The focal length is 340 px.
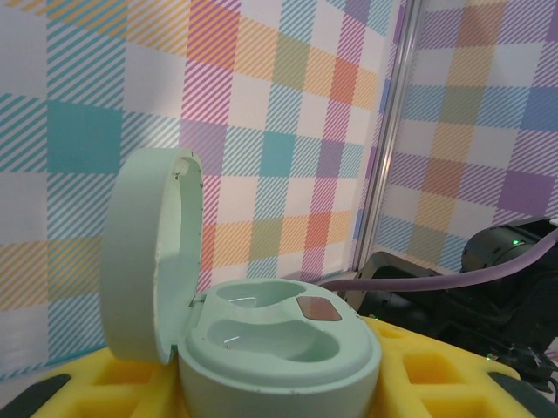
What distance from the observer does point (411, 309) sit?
0.25 metres

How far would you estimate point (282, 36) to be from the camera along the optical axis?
2.018 feet

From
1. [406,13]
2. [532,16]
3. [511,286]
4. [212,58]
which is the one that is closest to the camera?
[511,286]

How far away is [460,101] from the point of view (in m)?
0.81

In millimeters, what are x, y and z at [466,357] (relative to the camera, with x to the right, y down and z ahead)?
(38, 29, 67)

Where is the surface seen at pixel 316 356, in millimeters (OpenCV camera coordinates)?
(8, 28, 64)

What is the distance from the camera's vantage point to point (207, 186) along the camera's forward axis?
0.59 metres

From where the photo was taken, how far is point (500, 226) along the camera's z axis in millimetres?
275

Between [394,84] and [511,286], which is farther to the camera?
[394,84]

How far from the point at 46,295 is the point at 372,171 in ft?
2.61

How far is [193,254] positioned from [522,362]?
0.846 ft

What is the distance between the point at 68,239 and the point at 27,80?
0.20 meters

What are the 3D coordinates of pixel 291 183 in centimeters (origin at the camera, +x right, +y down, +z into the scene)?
(3.8, -5.8, 73.7)

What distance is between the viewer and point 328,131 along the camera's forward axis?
0.78 m

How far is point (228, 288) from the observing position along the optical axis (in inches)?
3.54

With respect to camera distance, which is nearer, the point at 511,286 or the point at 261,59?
the point at 511,286

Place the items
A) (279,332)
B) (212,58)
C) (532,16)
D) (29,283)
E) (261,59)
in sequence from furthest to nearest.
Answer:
(532,16) > (261,59) > (212,58) > (29,283) > (279,332)

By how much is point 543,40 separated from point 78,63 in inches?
33.78

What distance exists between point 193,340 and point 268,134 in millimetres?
619

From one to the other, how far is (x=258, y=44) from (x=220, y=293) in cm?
58.5

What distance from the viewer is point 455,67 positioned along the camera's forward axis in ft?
2.67

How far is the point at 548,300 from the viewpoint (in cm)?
21.7

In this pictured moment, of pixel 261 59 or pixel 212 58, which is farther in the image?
pixel 261 59
